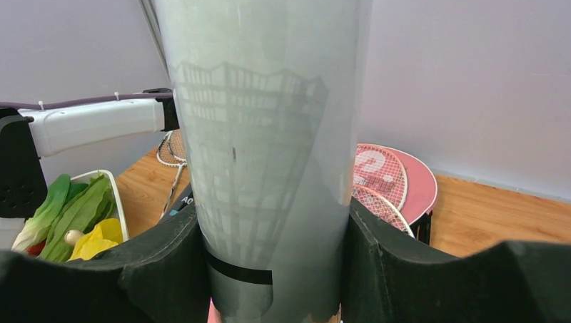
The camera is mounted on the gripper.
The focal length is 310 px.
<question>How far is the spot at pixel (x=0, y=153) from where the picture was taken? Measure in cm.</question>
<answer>Its depth is about 34.6 cm.</answer>
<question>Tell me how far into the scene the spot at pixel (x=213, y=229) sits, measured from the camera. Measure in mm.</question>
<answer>The camera is 90 mm from the spot at pixel (x=213, y=229).</answer>
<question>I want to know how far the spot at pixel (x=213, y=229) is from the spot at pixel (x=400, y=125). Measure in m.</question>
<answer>I get 0.680 m.</answer>
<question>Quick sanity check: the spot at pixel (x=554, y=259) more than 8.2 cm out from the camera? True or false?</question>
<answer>False</answer>
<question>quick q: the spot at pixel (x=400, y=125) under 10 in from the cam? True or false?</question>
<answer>False</answer>
